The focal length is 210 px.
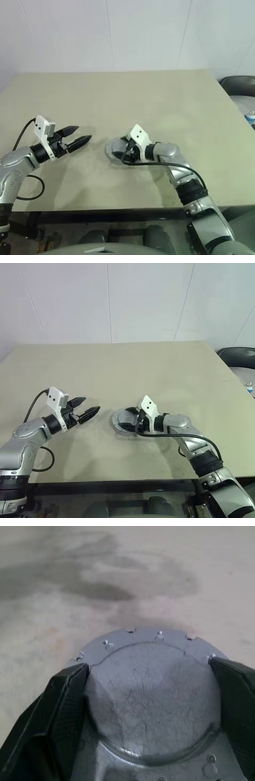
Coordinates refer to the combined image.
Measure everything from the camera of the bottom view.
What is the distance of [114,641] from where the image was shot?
11.2cm

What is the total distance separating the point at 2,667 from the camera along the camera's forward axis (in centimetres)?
14.6

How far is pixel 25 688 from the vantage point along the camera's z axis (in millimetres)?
134

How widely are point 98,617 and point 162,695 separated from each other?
0.345ft

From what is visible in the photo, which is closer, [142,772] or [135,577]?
[142,772]

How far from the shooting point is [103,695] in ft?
0.31

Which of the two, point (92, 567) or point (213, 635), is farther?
point (92, 567)

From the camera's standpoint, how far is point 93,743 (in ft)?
0.28

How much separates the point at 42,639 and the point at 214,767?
140mm

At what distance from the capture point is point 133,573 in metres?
0.22

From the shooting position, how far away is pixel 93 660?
10.4 cm

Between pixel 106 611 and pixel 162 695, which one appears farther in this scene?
pixel 106 611

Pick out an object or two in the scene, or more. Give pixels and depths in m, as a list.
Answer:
- grey lid (146, 690): 0.094 m

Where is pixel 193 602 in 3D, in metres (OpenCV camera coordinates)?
(0.060, -0.046, 0.188)

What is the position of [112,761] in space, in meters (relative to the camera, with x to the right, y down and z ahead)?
(-0.006, 0.041, 0.080)

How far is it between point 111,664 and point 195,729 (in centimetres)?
4.7

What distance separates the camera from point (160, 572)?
221 mm

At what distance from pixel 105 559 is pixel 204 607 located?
0.13 metres
